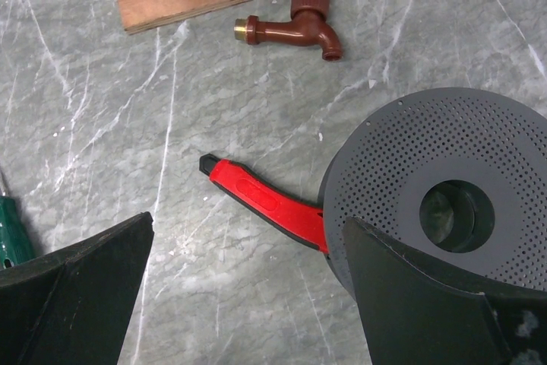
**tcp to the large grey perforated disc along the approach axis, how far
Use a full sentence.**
Along the gripper's pointing direction, the large grey perforated disc lies ahead of the fingertips by 4.3 inches.

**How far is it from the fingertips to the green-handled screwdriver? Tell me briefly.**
The green-handled screwdriver lies roughly 11.4 inches from the fingertips.

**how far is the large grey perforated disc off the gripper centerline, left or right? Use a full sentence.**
The left/right gap between the gripper fingers and the large grey perforated disc measures 6.1 inches right.

